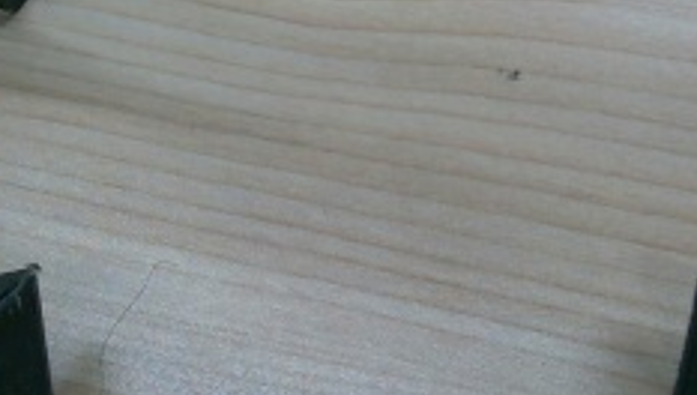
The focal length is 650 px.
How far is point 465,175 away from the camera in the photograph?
11.8cm

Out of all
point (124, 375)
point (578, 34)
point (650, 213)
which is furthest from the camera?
point (578, 34)

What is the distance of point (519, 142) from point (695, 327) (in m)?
0.049

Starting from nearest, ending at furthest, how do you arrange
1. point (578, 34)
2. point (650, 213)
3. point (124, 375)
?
point (124, 375) < point (650, 213) < point (578, 34)

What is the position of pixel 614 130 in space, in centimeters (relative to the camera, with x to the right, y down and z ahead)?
(4.9, -1.2, 12.5)

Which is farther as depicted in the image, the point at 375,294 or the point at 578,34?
the point at 578,34

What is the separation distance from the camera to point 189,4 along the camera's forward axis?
13.6 cm

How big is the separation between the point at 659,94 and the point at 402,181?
0.054m

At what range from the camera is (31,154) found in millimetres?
114

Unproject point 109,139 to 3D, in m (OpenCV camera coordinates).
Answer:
(-0.044, -0.011, 0.117)

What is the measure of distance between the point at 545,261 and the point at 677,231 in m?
0.024

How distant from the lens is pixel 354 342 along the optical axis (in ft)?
0.329

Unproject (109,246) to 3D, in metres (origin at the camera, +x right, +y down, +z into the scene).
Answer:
(-0.040, 0.008, 0.106)

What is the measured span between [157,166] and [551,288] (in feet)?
0.232

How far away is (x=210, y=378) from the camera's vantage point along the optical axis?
96 millimetres

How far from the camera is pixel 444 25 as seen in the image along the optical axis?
136mm

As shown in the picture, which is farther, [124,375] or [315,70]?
[315,70]

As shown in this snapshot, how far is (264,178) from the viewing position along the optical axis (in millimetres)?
115

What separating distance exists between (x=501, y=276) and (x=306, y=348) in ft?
0.112

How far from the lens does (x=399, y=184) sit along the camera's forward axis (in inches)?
4.56

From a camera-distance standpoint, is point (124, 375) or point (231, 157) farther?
point (231, 157)

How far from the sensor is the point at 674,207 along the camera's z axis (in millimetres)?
117
